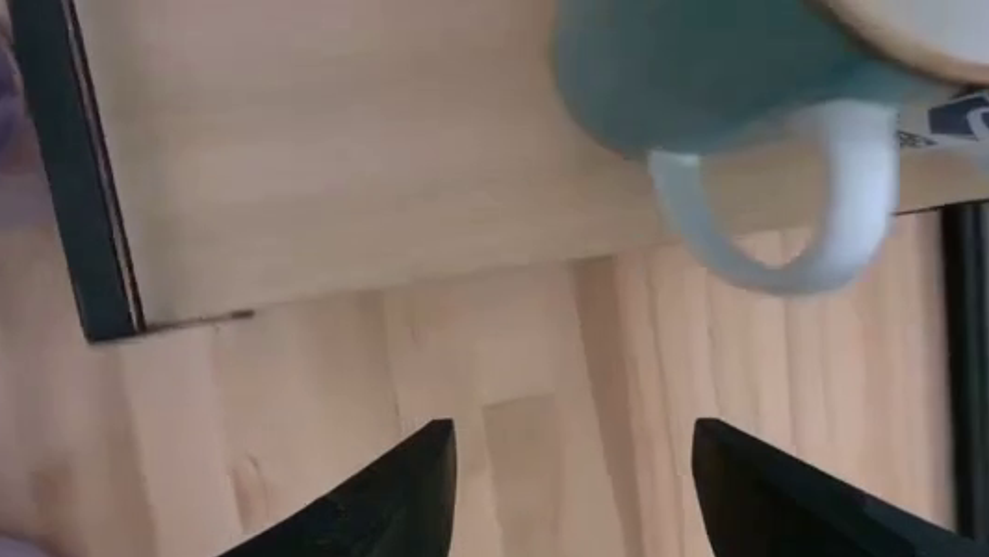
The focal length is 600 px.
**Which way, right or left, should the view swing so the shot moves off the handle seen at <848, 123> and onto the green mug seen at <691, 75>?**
left

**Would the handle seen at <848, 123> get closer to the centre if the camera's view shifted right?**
yes

